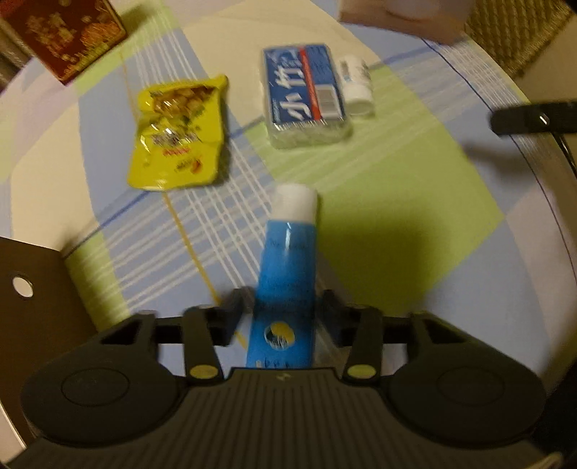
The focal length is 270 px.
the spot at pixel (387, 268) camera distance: 7 inches.
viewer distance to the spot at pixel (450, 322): 6 inches.
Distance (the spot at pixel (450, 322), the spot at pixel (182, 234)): 8 inches.
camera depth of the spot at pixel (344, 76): 7 inches.
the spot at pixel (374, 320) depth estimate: 3 inches.
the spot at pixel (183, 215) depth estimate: 7 inches.
